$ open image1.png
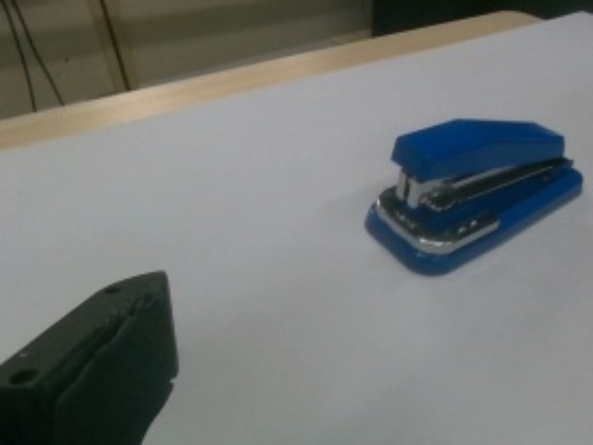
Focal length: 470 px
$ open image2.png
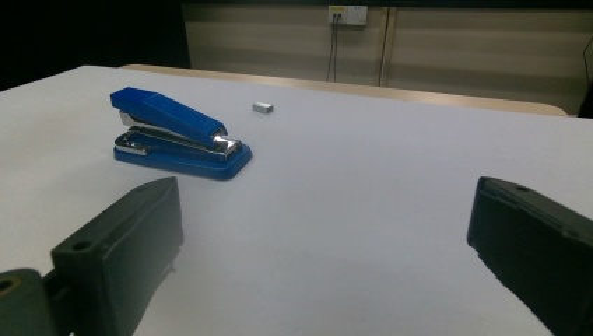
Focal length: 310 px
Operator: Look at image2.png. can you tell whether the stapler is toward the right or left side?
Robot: Left.
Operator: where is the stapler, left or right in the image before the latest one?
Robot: Right.
